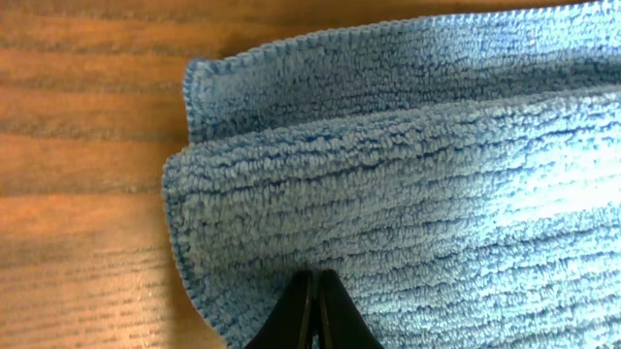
[request] How far does the cloth seen at (408,174) lie from the point of view of this shot? Report lengths in inches.
[reply] 3.3 inches
[request] How far do you reckon point (23,300) is from the cloth seen at (408,174)? Report lengths in inches.
[reply] 4.4 inches
[request] So how far away from us is point (23,300) in this picture? Report lengths in inches.
[reply] 3.5 inches
[request] What is the distance between the camera and point (43,156)? Report lengths in inches.
[reply] 3.3 inches
[request] Estimate the real-world distance between point (43,156) and point (167,85). Report lengths in inches.
[reply] 1.5 inches
[request] Range to point (92,333)? Report lengths in inches.
[reply] 3.6 inches
[request] how far point (92,333) from point (276,102)
Report lengths in inches.
[reply] 3.4 inches
